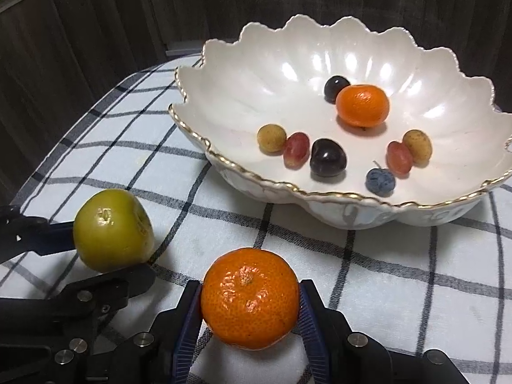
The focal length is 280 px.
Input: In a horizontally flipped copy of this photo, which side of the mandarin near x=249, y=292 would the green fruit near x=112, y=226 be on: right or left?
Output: Right
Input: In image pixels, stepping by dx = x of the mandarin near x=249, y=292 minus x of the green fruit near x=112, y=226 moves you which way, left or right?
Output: Right
